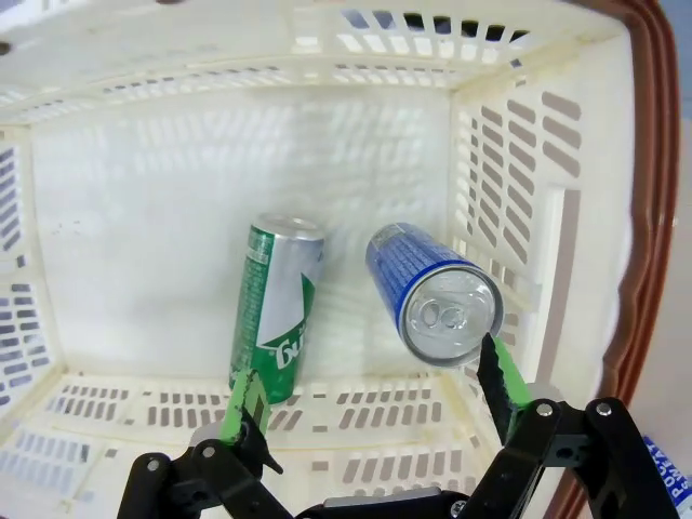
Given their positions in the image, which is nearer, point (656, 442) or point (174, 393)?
point (174, 393)

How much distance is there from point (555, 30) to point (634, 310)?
10.0cm

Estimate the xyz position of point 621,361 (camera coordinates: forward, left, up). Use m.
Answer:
(0.110, -0.095, -0.033)

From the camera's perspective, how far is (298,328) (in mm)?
265

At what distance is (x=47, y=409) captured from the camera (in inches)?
9.73

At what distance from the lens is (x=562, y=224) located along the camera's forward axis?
148mm

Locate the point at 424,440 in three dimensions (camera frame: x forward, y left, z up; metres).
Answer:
(0.248, -0.053, -0.120)

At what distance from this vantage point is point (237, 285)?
29.8 centimetres

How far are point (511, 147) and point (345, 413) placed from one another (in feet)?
0.700

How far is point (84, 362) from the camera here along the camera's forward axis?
30.9 centimetres

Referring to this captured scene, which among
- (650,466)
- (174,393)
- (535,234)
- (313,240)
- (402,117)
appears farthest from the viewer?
(174,393)

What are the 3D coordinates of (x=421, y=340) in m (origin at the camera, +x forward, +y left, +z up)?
(0.179, -0.035, -0.035)

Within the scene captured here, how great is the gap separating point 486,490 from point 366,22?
0.151m

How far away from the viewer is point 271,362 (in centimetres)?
26.5

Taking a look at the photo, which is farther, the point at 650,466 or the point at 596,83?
the point at 596,83

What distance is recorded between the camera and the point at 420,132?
0.275m

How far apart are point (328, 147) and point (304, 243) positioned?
78 millimetres

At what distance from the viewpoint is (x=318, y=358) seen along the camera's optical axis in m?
0.319

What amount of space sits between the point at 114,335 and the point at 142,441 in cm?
11.2

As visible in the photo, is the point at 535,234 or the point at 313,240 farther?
the point at 313,240

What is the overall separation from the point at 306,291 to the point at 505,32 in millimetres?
193

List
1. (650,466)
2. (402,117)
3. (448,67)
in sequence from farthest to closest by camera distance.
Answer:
1. (402,117)
2. (448,67)
3. (650,466)

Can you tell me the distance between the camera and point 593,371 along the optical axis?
0.410 ft
